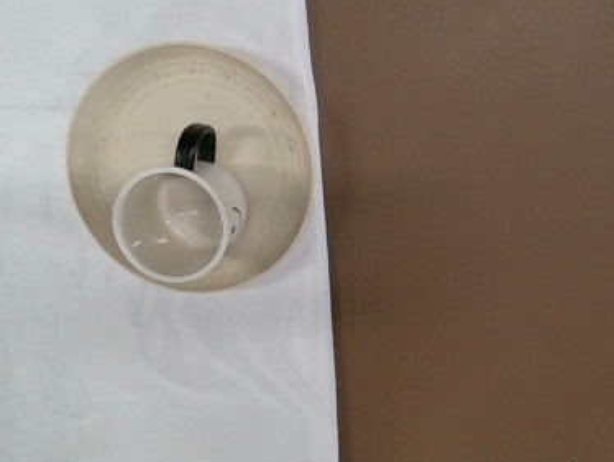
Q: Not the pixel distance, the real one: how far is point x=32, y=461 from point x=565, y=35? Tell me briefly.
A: Estimated: 695 mm.
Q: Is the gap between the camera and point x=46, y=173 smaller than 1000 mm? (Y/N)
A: Y
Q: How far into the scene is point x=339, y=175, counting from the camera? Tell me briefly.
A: Close to 604 mm.
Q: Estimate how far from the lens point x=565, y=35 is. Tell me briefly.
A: Maybe 542 mm.
